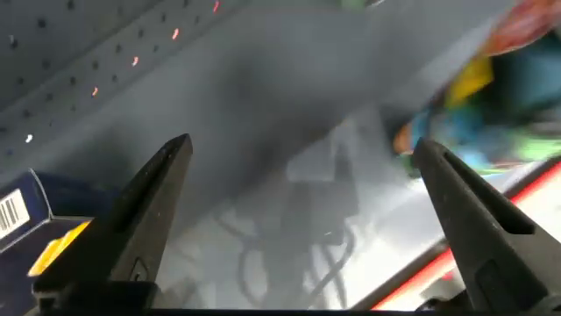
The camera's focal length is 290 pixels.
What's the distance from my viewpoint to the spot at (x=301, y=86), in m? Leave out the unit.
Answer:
0.260
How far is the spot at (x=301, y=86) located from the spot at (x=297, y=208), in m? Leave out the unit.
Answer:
0.109
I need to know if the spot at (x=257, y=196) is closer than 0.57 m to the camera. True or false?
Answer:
true
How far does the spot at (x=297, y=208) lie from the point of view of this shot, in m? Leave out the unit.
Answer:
0.236
